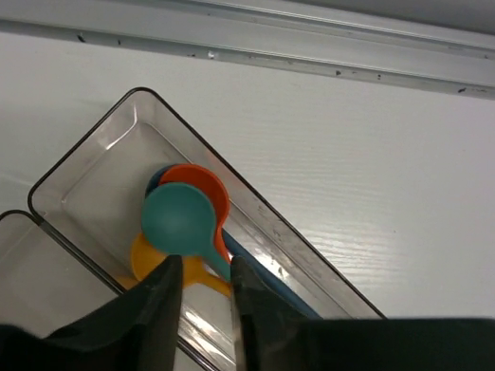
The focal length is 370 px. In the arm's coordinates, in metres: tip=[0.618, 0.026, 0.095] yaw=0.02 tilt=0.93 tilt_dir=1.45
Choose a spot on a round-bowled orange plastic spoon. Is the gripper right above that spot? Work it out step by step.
Round-bowled orange plastic spoon: at (146, 256)
Going straight down, the gripper lands at: (189, 255)
Error right in the image ≈ -0.024 m
Error up in the image ≈ -0.001 m
Image right, in the arm's axes = (cos(yaw), sin(yaw)) = (cos(0.02), sin(0.02)) = (1.000, 0.020)
Image up, in the arm's axes = (-sin(yaw), cos(yaw)) = (-0.020, 1.000)
Move = error right · image right + error up · image up = -0.024 · (1.000, 0.020) + (-0.001) · (-0.020, 1.000) = (-0.024, -0.001) m
New position = tip + move = (0.618, 0.026) + (-0.024, -0.001) = (0.594, 0.025) m
Distance to move = √((-0.024)² + (-0.001)²) = 0.024 m
Lined up (within 0.02 m)? 0.024 ≥ 0.02, so no
